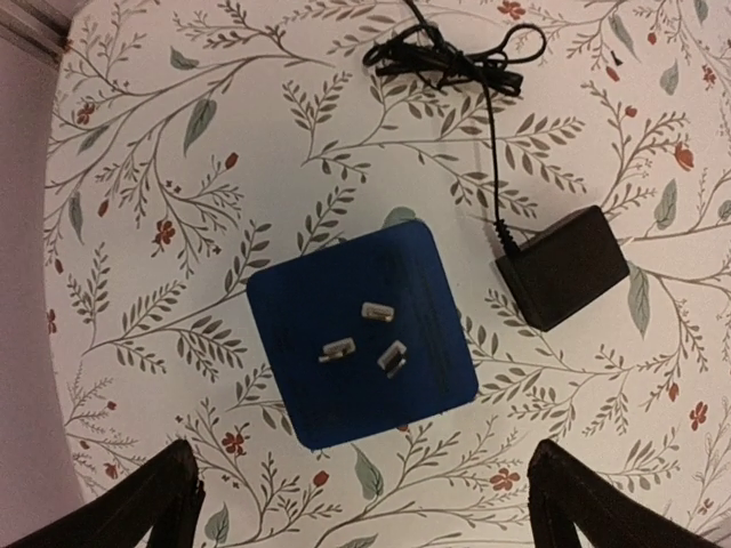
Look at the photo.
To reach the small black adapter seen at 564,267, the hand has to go right.
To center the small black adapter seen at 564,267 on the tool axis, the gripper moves 8.1 centimeters right and 2.7 centimeters up.
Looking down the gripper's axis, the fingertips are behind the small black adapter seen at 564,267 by 6.9 centimeters.
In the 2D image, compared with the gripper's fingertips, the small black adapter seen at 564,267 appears higher.
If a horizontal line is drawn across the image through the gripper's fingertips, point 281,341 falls above it.
